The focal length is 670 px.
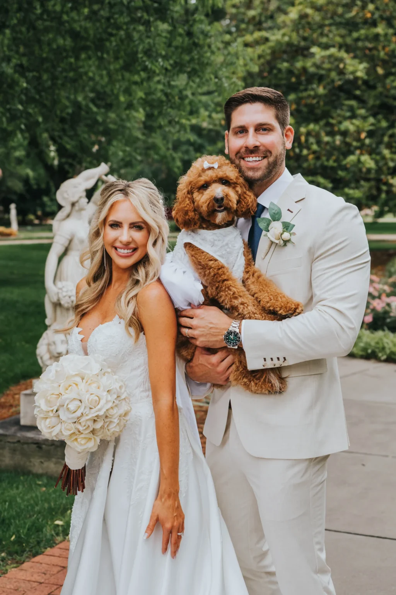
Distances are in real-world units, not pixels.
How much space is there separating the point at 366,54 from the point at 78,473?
16506 millimetres

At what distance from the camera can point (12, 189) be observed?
42312mm

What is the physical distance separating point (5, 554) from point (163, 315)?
2.68 metres

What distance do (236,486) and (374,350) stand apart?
7581 millimetres

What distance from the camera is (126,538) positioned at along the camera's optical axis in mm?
2830

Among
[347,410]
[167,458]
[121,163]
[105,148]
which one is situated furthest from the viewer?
[121,163]

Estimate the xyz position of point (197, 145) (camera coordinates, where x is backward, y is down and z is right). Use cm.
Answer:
(-3109, -707, -4)

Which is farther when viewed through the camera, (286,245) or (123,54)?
(123,54)

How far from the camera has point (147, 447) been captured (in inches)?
116

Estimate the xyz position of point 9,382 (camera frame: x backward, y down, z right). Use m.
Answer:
(-9.66, 1.22, -2.71)

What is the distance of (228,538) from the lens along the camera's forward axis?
2.97m

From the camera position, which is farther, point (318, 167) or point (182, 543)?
point (318, 167)

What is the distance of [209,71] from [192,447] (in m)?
10.4

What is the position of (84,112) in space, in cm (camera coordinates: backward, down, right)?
(-1334, -368, -226)

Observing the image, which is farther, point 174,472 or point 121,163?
point 121,163

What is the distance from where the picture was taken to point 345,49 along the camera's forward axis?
17.3 m

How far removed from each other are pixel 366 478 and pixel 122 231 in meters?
3.63

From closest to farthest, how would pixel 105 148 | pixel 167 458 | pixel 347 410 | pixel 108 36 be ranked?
pixel 167 458, pixel 347 410, pixel 108 36, pixel 105 148

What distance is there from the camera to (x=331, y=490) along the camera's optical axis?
5.45 metres

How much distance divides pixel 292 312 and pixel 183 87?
435 inches

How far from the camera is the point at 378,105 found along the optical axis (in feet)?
57.6

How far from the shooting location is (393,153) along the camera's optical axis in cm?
1727

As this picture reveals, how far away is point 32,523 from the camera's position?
16.3 feet
